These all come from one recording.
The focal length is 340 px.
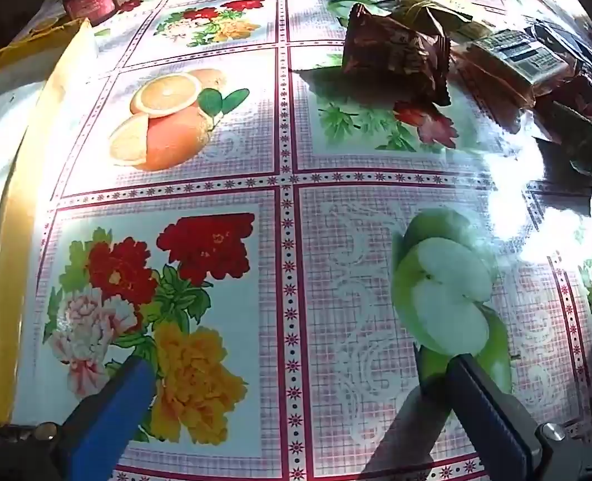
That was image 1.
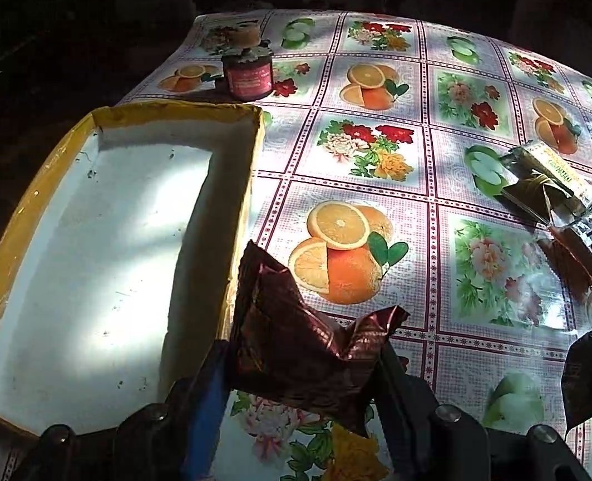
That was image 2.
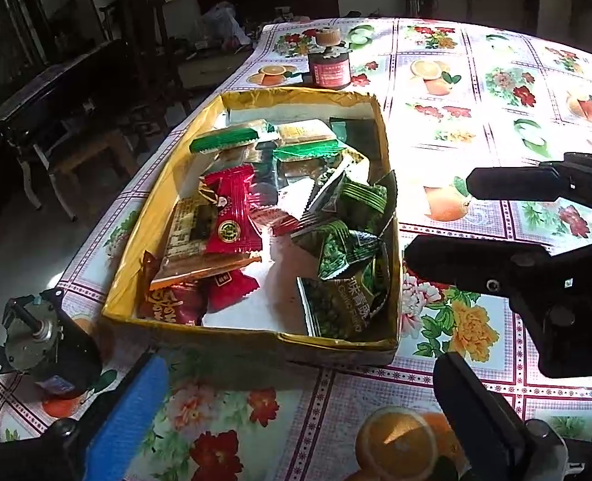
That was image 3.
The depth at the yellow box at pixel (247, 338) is 0.174 m.
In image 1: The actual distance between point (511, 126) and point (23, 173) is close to 0.265 m.
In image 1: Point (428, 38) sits 0.164 m from the camera.
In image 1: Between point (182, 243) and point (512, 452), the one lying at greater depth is point (182, 243).
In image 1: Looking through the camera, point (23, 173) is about 0.119 m away.
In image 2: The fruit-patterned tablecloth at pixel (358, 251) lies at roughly 0.240 m from the camera.
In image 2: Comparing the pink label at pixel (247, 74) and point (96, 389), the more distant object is the pink label at pixel (247, 74).
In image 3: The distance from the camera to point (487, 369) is 0.177 m.
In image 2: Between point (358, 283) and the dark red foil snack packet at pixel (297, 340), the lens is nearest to the dark red foil snack packet at pixel (297, 340).
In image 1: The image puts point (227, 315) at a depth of 0.119 m.
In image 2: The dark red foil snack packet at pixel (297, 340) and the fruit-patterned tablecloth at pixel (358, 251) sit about 0.152 m from each other.
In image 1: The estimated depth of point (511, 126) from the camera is 0.172 m.
